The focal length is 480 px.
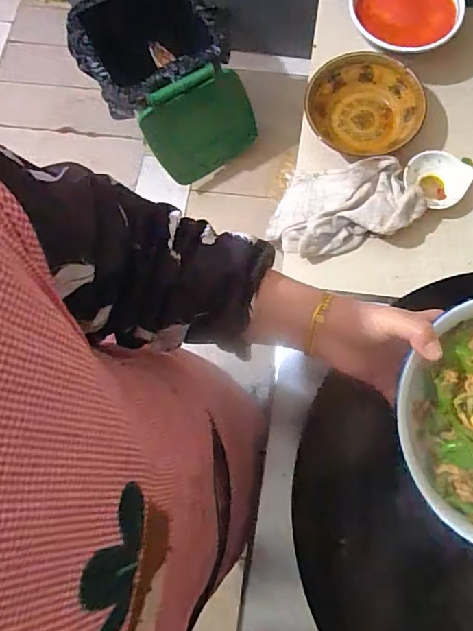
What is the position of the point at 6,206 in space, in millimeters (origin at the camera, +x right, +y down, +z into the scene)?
(-88, -47, 209)

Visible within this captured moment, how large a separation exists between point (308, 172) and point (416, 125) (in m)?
0.200

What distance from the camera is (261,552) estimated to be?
124.0 cm

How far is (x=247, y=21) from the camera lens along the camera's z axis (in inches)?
56.55

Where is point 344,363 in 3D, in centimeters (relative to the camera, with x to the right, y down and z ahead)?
(10.6, 4.1, 43.6)

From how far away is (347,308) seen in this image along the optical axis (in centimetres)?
40.1

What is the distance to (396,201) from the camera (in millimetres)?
701

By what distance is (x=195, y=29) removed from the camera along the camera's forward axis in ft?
4.081

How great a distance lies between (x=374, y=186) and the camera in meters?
0.725

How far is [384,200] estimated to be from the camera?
0.709m

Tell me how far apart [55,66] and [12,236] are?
1.674 meters

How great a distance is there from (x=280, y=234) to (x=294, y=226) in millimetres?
29

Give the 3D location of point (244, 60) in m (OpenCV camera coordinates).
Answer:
(0.046, -0.900, 1.592)

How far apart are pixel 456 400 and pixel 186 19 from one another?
1.251 meters

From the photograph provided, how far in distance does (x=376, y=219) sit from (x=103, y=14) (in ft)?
3.333

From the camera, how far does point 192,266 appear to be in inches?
16.25

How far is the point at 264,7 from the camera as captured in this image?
136.6 centimetres

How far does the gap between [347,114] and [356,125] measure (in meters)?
0.027
